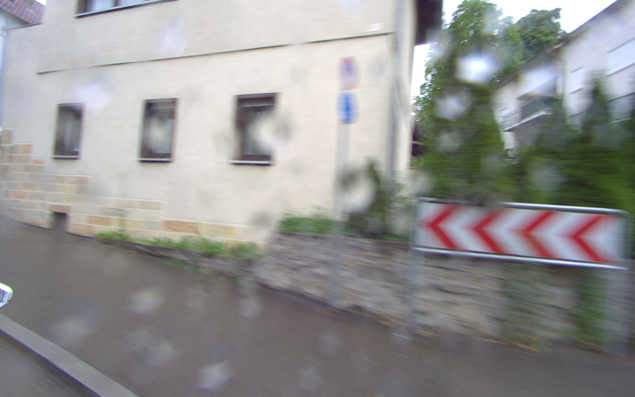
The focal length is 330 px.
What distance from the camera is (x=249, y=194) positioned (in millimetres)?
5882

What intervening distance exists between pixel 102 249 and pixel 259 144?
12.4ft

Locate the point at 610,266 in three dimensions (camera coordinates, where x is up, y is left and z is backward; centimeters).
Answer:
(-60, -310, -347)

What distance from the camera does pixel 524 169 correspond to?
2452 centimetres

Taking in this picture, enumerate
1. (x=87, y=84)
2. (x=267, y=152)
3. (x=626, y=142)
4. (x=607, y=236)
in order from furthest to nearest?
(x=87, y=84) → (x=267, y=152) → (x=626, y=142) → (x=607, y=236)

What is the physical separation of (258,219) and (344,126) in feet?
7.94

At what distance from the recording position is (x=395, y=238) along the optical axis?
4218 mm

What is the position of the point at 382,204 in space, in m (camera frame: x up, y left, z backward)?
(0.03, -0.83, -4.27)

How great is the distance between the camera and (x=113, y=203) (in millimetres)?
6928

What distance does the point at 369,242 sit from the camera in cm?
432

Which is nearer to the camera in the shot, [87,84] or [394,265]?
[394,265]

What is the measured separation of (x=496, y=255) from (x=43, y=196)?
9.37 meters

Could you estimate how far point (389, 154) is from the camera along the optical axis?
19.3 feet

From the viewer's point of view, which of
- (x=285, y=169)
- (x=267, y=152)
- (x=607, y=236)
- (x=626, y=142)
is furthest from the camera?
(x=267, y=152)

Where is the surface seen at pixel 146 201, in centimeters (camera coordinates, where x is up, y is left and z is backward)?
(11, 352, -665)

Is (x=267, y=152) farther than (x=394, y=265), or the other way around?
(x=267, y=152)

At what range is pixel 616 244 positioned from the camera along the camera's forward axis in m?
3.48

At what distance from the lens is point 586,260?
11.5 ft

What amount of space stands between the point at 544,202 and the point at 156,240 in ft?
24.6

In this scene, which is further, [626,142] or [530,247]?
[626,142]

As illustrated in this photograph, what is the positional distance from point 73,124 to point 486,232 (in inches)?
362

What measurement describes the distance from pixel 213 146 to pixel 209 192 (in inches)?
33.1

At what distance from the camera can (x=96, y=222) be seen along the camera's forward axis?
23.2 ft
